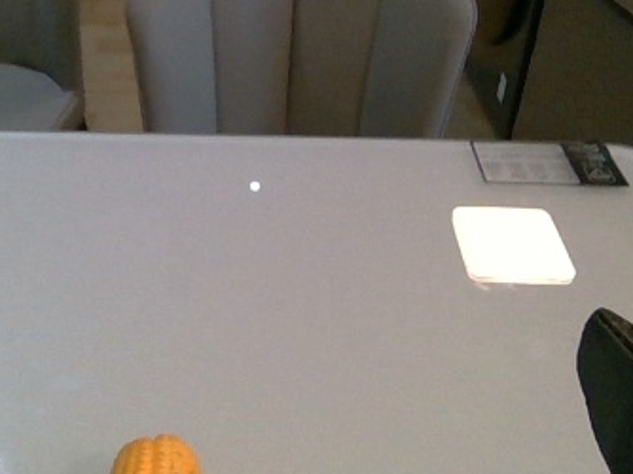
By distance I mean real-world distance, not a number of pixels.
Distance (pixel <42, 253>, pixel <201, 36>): 525 millimeters
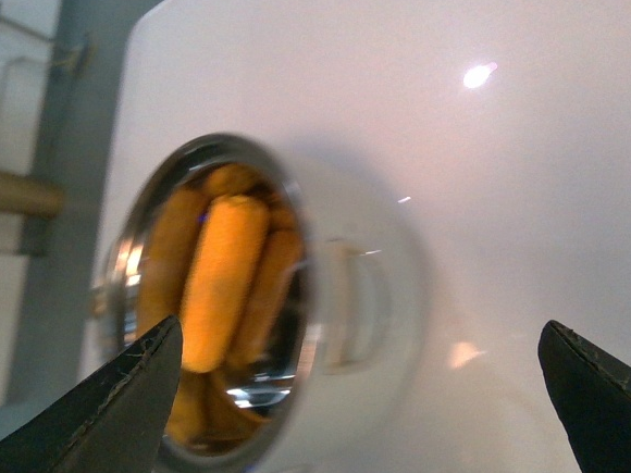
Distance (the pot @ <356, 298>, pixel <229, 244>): 128 millimeters
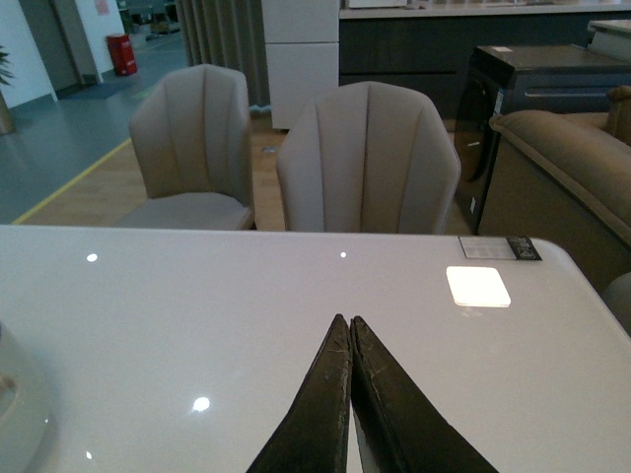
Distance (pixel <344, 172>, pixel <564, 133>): 772 millimeters
